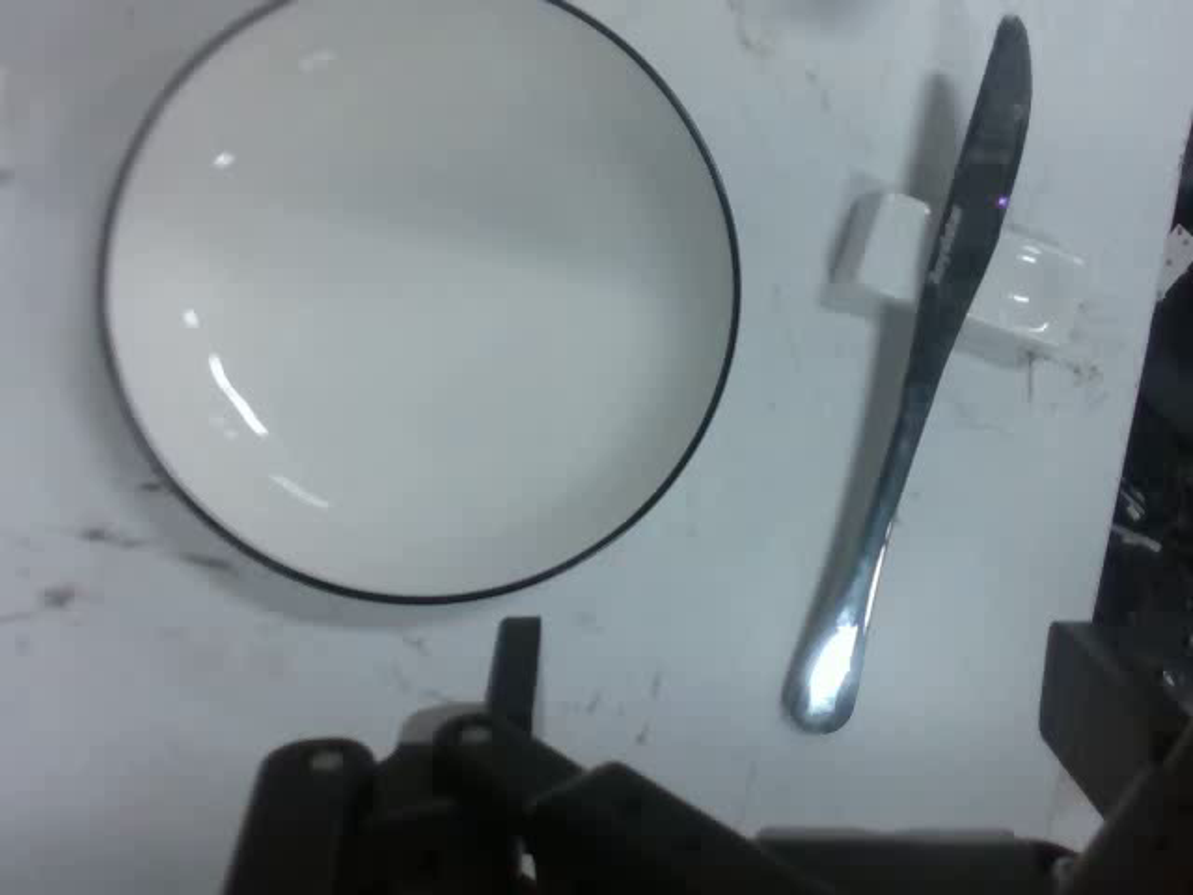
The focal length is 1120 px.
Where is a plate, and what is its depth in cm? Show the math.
Location: (420, 301)
Edge pixels: (103, 302), (737, 302)
Span in the image = 737 - 103 = 634 px
Physical span ≈ 18.0 cm
Distance = focal length × physical span / span in the image = 1120 × 18.0 / 634 = 31.8 cm
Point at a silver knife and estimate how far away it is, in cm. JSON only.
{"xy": [914, 392], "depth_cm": 36.0}
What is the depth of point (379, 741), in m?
0.356
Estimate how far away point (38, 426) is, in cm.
33.7
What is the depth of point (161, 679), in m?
0.346
